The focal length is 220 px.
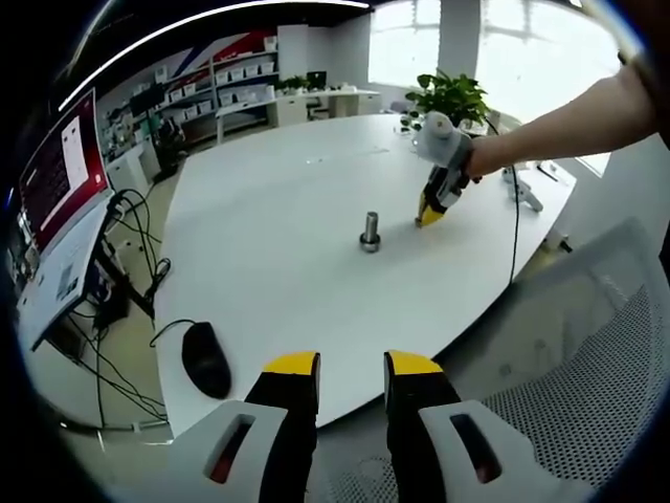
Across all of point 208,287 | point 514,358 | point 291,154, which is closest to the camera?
point 514,358

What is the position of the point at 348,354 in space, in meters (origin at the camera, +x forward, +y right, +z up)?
(0.255, 0.000, -0.122)

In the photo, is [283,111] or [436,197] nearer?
[436,197]

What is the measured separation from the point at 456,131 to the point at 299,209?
0.34 metres

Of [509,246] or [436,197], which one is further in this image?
[509,246]

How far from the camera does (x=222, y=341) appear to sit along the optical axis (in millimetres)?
258

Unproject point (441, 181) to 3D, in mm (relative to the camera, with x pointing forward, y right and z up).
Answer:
(344, 160, 127)

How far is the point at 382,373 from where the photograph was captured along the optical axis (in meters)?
0.24

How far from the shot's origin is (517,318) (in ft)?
0.92

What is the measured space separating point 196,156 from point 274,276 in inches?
36.68

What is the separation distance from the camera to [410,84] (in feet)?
9.00

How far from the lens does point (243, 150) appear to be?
778 mm

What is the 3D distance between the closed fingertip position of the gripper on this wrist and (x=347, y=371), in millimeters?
145

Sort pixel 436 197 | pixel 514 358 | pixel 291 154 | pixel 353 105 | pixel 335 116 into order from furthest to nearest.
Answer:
pixel 335 116, pixel 353 105, pixel 291 154, pixel 436 197, pixel 514 358

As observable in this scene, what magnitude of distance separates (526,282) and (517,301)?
0.06 meters

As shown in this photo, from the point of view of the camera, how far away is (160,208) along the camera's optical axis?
6.580 ft

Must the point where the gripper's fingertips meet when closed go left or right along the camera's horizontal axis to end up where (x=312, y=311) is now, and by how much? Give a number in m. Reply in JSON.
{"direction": "left", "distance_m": 0.046}

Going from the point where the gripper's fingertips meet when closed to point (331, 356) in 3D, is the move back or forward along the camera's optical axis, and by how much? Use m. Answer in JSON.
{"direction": "forward", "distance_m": 0.129}

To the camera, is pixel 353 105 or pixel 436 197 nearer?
pixel 436 197

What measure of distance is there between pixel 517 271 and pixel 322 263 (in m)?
0.37

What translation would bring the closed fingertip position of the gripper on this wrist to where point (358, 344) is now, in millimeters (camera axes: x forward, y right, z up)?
(141, 16, -61)

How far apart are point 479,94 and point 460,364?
110.5cm

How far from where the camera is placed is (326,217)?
43.9 centimetres

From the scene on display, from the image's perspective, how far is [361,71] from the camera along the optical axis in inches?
130.46

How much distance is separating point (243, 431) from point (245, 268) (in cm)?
33.2

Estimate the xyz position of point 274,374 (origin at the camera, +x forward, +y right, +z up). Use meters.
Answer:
(0.082, -0.032, -0.051)

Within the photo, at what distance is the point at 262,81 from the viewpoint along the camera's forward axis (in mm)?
3586
